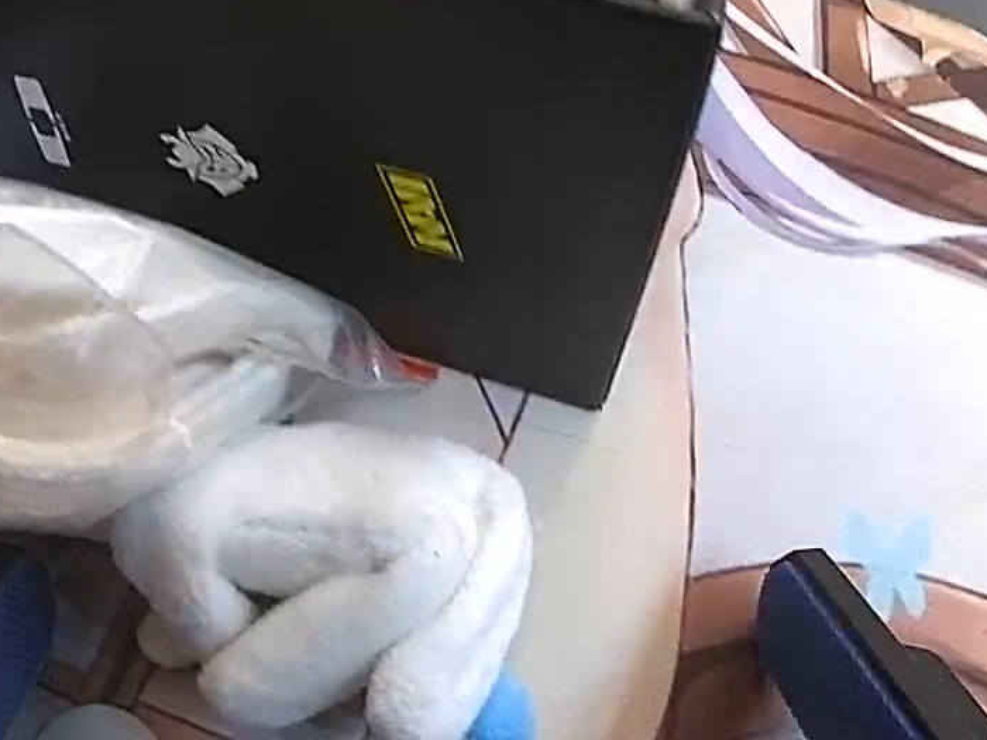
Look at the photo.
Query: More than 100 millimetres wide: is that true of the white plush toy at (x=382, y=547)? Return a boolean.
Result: false
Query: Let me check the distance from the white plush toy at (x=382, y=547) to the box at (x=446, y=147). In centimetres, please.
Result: 4.8
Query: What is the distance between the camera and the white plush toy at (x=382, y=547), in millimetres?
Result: 94
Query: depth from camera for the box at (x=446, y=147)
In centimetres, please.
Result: 10.5
